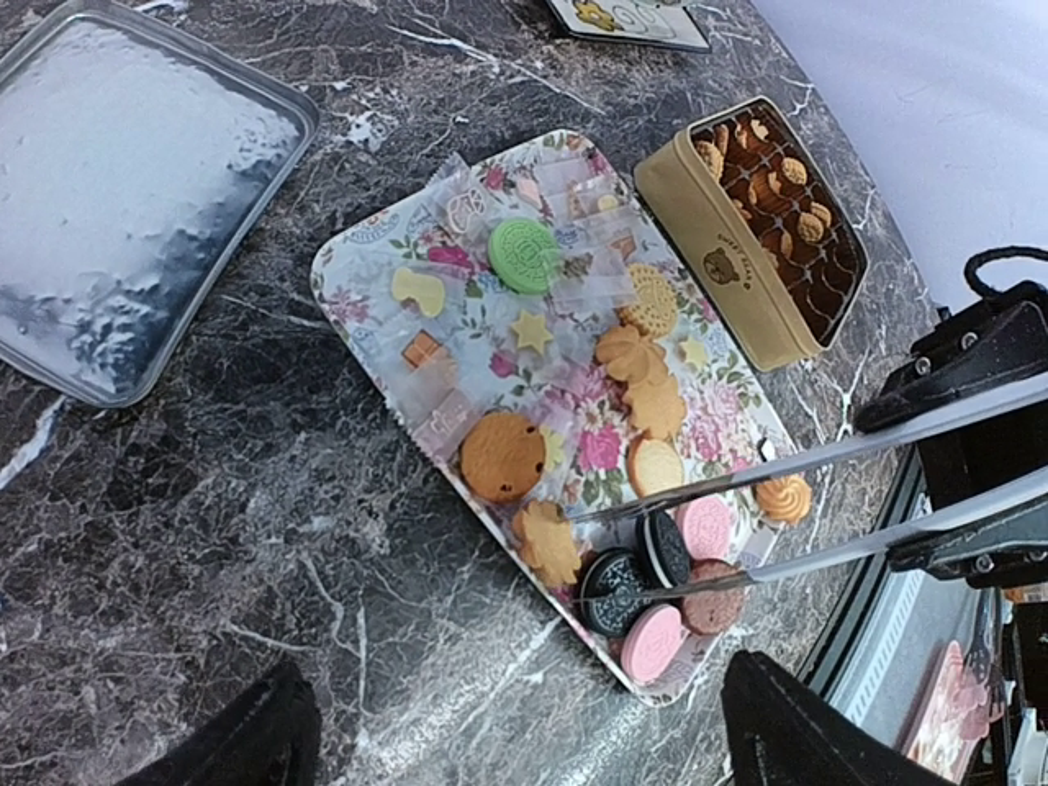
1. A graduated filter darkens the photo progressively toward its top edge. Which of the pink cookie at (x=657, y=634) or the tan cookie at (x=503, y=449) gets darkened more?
the tan cookie
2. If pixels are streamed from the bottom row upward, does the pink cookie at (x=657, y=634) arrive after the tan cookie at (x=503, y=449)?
no
